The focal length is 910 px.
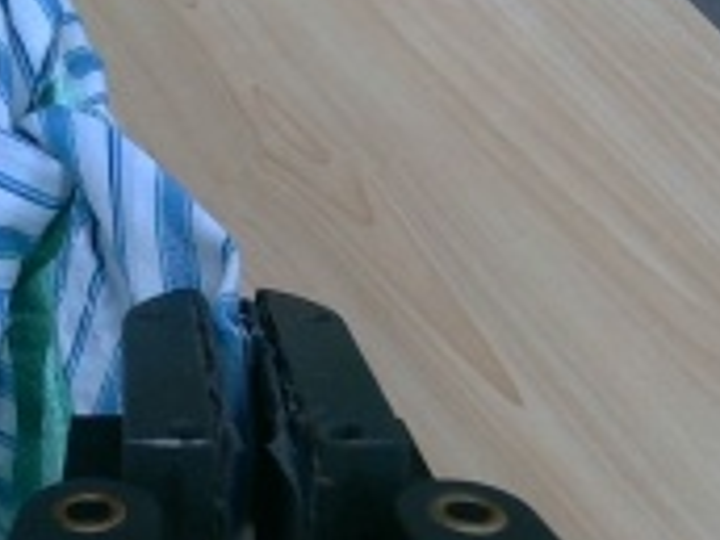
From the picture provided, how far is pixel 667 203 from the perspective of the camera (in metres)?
0.346

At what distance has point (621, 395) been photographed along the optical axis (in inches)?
11.90

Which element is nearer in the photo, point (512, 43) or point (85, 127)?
point (85, 127)

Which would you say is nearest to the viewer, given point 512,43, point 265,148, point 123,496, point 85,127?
point 123,496

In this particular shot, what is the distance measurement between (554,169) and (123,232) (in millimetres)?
261

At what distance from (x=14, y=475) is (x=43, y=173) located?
3.8 cm

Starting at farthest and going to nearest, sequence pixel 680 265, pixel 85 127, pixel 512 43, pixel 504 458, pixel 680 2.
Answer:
pixel 680 2 > pixel 512 43 > pixel 680 265 > pixel 504 458 > pixel 85 127

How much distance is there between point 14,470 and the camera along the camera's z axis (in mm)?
103

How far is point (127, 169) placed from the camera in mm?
92

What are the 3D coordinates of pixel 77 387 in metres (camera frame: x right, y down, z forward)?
(-0.030, 0.013, 0.095)

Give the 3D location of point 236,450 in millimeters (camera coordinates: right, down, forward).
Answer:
(-12, 17, 87)

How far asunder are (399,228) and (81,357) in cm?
21.2

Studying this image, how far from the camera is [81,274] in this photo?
9.5cm

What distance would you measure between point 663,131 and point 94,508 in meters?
0.327

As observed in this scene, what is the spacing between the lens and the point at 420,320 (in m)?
0.289

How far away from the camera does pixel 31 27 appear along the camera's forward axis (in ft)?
0.332

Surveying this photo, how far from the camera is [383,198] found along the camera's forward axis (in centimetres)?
30.5

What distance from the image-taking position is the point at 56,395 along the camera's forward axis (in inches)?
3.89

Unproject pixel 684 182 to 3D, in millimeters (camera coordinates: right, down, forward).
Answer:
(109, -30, 353)

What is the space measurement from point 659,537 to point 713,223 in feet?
0.387

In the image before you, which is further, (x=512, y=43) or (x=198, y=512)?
(x=512, y=43)

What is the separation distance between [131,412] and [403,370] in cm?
20.7

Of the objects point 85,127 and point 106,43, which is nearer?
point 85,127
